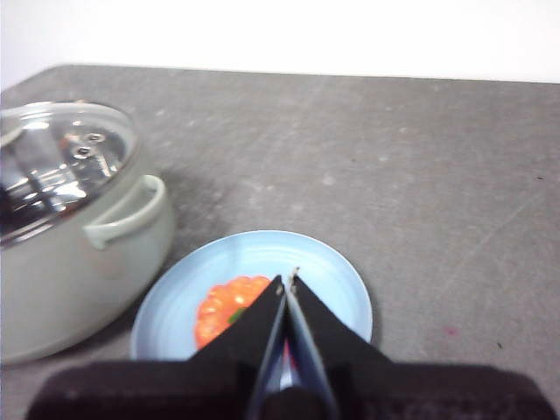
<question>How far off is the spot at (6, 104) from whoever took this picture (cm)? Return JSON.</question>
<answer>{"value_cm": 80.3}</answer>
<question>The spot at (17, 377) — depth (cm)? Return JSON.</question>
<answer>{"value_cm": 33.5}</answer>
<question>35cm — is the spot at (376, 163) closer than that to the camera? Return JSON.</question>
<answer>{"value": false}</answer>
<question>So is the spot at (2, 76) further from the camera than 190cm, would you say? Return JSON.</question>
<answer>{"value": false}</answer>
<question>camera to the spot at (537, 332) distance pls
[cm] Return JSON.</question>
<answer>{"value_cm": 32.4}</answer>
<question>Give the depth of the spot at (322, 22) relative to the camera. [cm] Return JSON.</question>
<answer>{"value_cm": 72.0}</answer>
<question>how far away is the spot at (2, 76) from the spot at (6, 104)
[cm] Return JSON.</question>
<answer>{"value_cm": 33.0}</answer>
